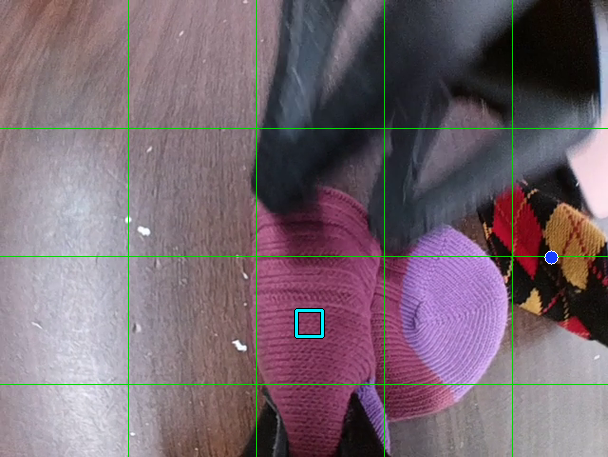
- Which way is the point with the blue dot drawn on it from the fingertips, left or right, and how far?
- right 11.2cm
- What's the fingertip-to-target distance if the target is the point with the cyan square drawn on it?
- 3.5cm
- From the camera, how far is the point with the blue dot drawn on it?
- 12.2cm
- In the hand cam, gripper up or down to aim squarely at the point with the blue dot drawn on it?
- up
